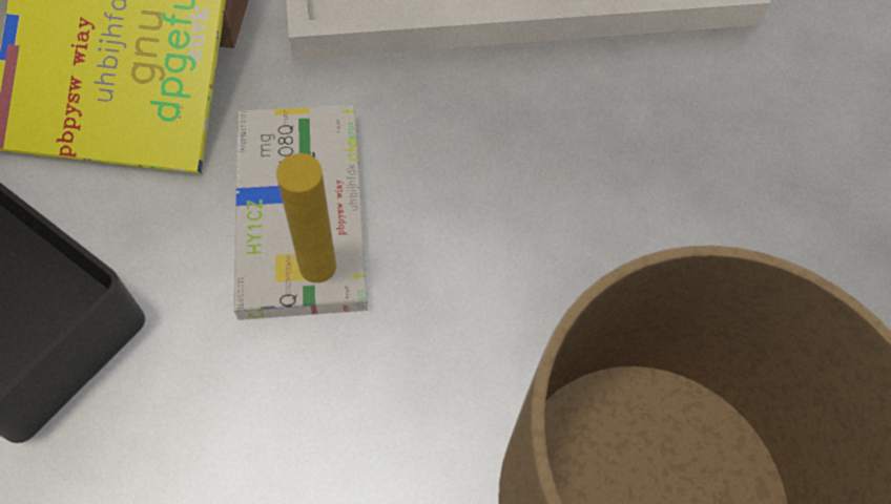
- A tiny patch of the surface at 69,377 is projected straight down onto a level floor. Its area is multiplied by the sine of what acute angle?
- 0°
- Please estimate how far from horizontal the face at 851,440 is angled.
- 89°
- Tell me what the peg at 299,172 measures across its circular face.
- 0.012 m
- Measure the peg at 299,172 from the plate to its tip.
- 0.054 m
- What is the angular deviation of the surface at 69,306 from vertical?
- 90°
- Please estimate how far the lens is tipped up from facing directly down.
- 28°
